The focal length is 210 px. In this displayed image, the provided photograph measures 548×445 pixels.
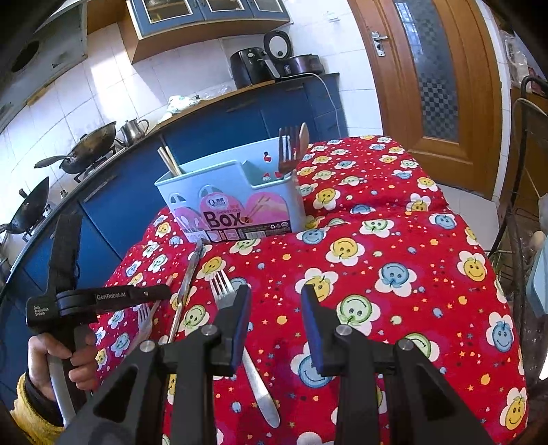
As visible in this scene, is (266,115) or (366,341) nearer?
(366,341)

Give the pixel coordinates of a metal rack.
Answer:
[520, 170]

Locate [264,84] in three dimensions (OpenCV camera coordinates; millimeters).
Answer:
(-47, -714, 785)

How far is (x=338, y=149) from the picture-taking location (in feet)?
1.389

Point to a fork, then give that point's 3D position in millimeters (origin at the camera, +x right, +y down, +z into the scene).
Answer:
(222, 291), at (-57, 58, 219)

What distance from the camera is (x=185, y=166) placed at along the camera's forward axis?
0.963 feet

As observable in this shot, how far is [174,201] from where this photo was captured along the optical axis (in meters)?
0.266

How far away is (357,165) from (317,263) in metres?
0.227

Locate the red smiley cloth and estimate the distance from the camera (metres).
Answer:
(376,239), 0.202 metres

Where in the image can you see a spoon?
(302,140)

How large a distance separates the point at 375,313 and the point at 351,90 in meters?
1.531

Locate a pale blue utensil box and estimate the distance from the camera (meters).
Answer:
(236,192), 0.236 meters

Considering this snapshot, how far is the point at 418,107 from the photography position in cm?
86.5

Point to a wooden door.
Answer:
(435, 85)

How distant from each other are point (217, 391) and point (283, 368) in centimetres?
6.0

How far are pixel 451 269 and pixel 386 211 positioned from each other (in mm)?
124

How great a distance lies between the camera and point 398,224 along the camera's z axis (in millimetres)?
205

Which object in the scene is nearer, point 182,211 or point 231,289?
point 231,289

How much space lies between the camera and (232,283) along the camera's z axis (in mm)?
224

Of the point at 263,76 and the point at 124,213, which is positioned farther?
the point at 263,76

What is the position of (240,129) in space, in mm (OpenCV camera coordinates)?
(-149, -471, 825)

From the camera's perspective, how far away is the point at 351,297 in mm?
164

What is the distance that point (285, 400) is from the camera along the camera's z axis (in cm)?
11.6
